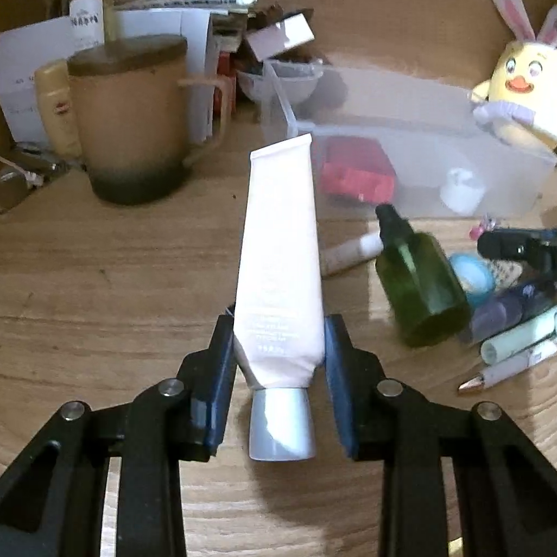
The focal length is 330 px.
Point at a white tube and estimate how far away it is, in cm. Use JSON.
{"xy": [280, 307], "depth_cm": 11.4}
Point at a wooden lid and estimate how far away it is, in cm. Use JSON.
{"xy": [138, 52], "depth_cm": 16.8}
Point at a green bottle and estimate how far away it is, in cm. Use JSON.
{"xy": [424, 292], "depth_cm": 15.2}
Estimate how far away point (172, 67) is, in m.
0.187
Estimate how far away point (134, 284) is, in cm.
18.5
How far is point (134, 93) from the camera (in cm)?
17.9
